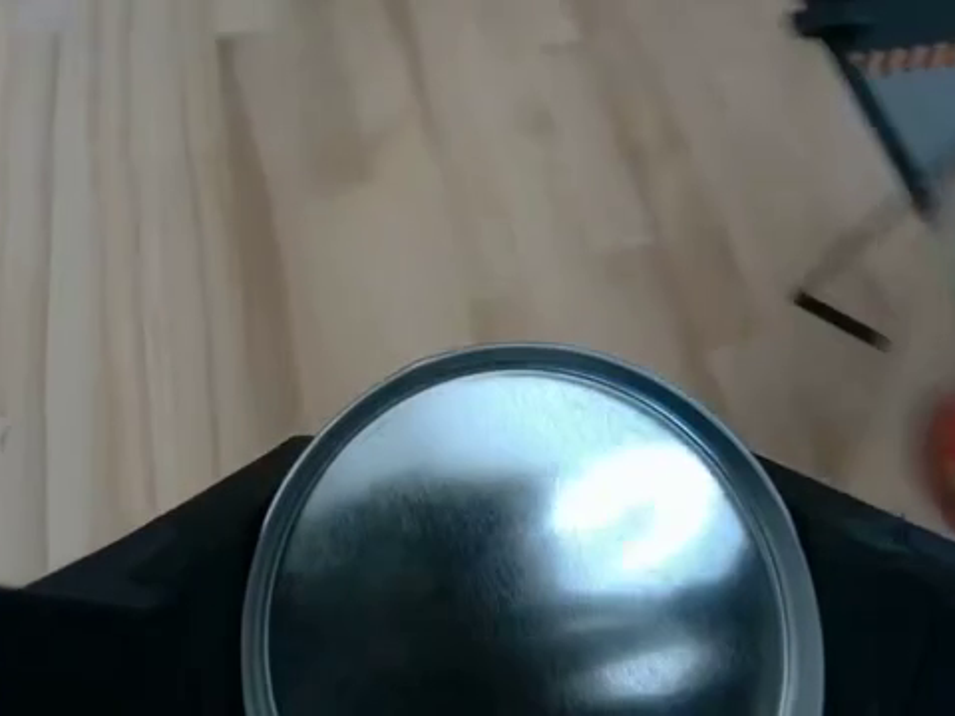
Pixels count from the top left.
<question>Is the grey-blue-topped can near (x=532, y=555) inside 49 millimetres of the manipulator's finger tips? (yes/no)</question>
<answer>Yes.</answer>
